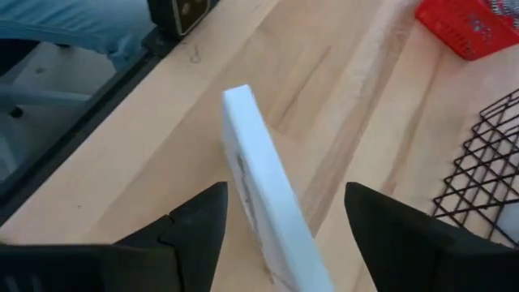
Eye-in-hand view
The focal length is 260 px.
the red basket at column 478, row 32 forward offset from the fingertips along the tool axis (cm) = 20
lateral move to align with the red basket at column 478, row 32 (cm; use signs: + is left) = -22
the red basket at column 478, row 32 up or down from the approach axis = up
